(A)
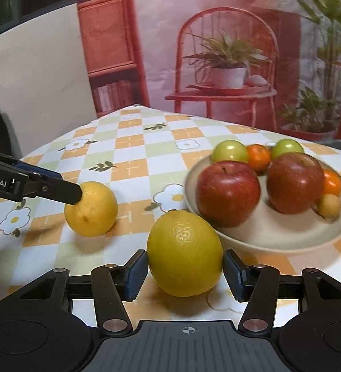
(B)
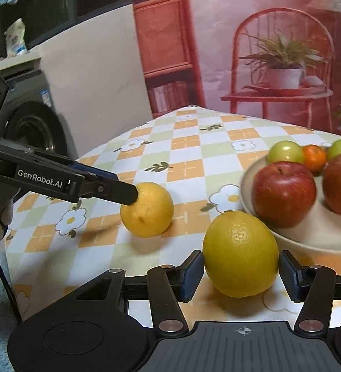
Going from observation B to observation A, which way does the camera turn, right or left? right
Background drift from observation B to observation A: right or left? left
